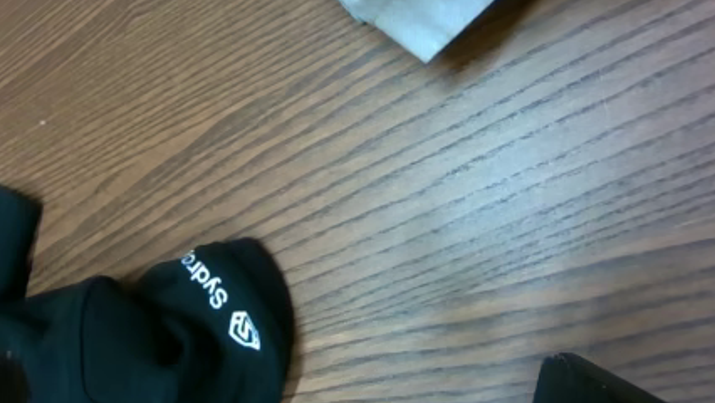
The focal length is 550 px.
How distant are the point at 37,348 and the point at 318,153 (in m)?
0.173

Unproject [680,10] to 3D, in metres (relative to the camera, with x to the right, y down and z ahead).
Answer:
(0.118, -0.071, 0.215)

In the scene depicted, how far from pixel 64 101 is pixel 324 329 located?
0.215m

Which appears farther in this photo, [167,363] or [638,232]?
[167,363]

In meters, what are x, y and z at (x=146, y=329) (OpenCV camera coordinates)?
(-0.101, 0.062, 0.251)

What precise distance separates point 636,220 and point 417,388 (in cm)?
10.9

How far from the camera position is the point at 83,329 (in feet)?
0.799

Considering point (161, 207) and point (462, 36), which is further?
point (161, 207)

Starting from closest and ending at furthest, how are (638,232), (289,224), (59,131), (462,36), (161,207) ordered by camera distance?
(638,232)
(462,36)
(289,224)
(161,207)
(59,131)

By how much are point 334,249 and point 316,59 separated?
0.091 meters

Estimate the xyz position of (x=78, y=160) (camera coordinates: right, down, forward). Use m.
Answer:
(-0.170, -0.025, 0.310)

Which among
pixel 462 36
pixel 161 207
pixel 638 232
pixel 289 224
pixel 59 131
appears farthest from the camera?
pixel 59 131

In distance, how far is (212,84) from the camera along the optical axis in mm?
280

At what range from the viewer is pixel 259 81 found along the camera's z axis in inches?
10.67

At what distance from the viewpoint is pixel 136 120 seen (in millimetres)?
296

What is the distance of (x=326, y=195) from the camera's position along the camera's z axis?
258mm

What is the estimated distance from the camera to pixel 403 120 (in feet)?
0.810

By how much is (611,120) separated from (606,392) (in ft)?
0.535

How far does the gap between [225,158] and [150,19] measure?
0.322ft

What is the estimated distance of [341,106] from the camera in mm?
257

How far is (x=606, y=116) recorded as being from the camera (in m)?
0.222

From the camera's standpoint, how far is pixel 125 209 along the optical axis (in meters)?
0.297

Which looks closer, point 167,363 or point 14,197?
point 167,363
